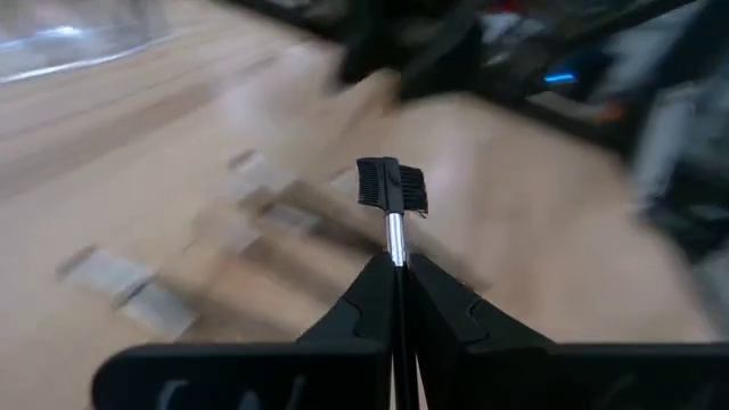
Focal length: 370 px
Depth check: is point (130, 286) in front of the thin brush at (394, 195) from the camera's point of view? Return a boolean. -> False
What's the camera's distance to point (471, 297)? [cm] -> About 7.6 cm.
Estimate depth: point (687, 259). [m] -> About 0.368 m.
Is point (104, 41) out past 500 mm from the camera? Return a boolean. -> False
